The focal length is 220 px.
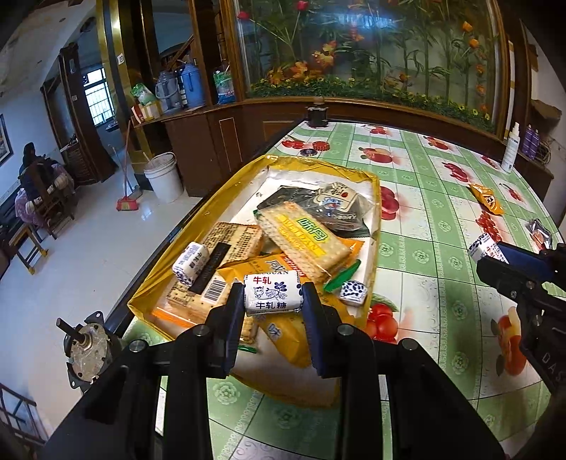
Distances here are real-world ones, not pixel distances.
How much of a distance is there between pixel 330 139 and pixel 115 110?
219.9 centimetres

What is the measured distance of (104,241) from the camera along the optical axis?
1517 millimetres

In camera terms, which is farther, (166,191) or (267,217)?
(166,191)

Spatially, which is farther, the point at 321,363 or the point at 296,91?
the point at 296,91

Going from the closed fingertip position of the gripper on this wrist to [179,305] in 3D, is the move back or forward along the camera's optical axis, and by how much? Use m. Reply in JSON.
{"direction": "forward", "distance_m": 0.029}

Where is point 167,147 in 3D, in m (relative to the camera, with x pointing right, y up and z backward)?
(-0.991, 0.806, -1.796)

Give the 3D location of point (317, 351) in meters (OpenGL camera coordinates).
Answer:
(0.017, -0.043, -0.070)

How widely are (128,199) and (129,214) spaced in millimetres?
208

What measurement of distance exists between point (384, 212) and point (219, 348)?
27.7 centimetres

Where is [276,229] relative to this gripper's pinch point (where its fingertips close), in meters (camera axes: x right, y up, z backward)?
(0.004, 0.037, -0.063)

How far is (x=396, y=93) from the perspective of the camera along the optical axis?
941 millimetres

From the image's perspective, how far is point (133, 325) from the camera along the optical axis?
7.13 inches

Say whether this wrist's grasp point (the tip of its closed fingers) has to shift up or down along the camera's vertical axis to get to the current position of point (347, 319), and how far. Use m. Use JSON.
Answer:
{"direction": "down", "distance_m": 0.032}

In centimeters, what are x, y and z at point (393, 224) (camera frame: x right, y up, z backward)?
(16.0, 1.0, -25.5)

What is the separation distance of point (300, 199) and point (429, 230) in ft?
0.597

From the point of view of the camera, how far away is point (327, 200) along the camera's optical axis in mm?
226

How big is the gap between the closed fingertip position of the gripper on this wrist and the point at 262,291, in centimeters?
1.8

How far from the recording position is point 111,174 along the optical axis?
2766 mm

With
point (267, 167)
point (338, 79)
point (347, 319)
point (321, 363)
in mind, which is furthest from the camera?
point (338, 79)

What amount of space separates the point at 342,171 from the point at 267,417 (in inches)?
12.25

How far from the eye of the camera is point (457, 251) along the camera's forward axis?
20.5 centimetres

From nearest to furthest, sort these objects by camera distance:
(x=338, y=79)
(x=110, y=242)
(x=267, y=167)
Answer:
(x=267, y=167) < (x=338, y=79) < (x=110, y=242)

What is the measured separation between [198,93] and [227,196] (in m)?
1.455

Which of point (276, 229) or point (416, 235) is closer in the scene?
point (276, 229)

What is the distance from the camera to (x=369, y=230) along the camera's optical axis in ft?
0.800

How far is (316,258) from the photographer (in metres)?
0.173

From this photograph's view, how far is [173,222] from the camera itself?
1.573 metres
